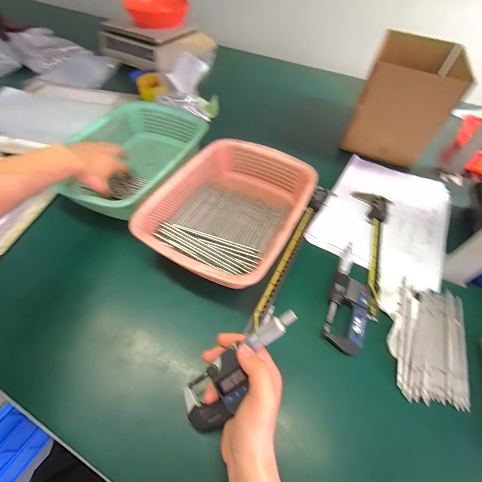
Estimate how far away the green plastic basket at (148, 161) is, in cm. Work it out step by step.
Edges: (78, 204), (176, 107)
Actual size ≈ 28.5 cm
Apparent size = √((176 - 78)² + (204 - 107)²) = 138 px
Focal length ≈ 250 px
Distance from the camera = focal length · actual size / apparent size = 250 · 28.5 / 138 = 51.6 cm
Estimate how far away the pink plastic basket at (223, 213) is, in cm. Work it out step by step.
Edges: (257, 144), (188, 271)
Actual size ≈ 25.9 cm
Apparent size = √((257 - 188)² + (271 - 144)²) = 145 px
Distance from the camera = focal length · actual size / apparent size = 250 · 25.9 / 145 = 44.7 cm
